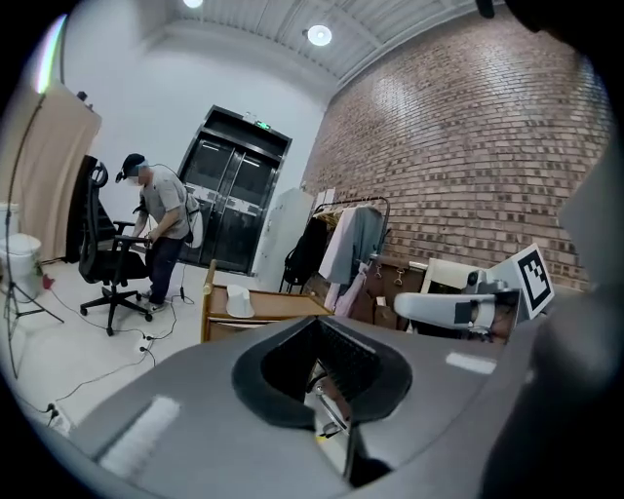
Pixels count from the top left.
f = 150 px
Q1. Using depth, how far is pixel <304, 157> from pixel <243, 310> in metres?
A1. Pixel <304, 157> and pixel <243, 310> sit about 3.55 meters from each other.

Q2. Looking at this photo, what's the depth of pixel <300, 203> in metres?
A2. Pixel <300, 203> appears at a camera distance of 2.33 meters.

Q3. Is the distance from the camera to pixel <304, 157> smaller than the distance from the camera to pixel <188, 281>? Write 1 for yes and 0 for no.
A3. 0

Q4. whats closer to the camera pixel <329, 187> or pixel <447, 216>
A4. Comparing pixel <329, 187> with pixel <447, 216>, the nearer to the camera is pixel <447, 216>.

